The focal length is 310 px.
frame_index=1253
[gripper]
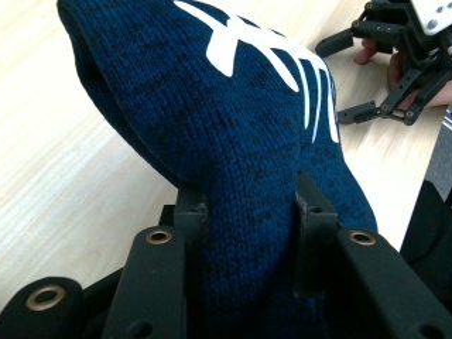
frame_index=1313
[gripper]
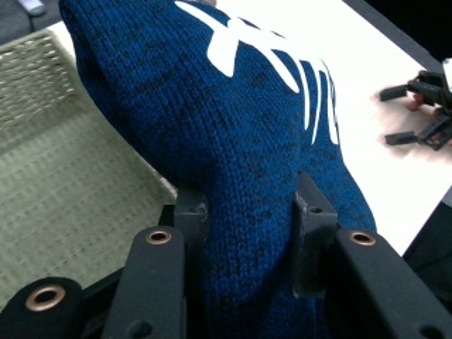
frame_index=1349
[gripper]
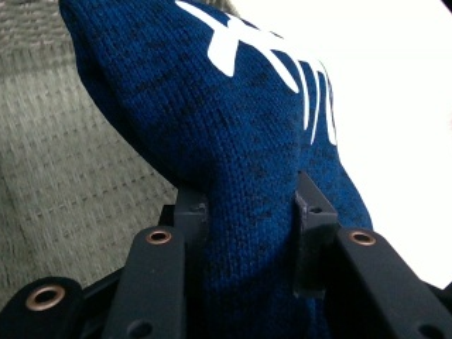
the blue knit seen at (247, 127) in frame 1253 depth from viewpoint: 9.0 centimetres
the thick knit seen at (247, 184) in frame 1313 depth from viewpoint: 8.4 centimetres
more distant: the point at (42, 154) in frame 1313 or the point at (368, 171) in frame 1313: The point at (368, 171) in frame 1313
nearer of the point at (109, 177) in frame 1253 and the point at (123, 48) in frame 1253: The point at (123, 48) in frame 1253
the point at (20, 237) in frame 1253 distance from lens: 22.9 centimetres
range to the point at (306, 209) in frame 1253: 8.0 centimetres
